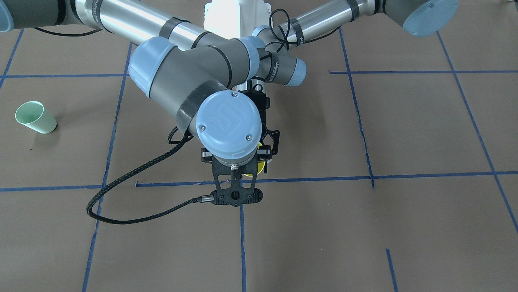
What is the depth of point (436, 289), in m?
0.74
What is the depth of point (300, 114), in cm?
93.7
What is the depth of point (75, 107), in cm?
91.5
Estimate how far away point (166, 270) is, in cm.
72.9
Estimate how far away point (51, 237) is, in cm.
75.0
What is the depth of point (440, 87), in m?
1.01
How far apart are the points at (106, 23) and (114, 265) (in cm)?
58.3
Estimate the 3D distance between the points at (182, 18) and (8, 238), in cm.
90.0
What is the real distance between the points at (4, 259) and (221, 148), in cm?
79.5
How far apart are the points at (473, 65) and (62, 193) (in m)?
1.47
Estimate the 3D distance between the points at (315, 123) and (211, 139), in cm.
66.3
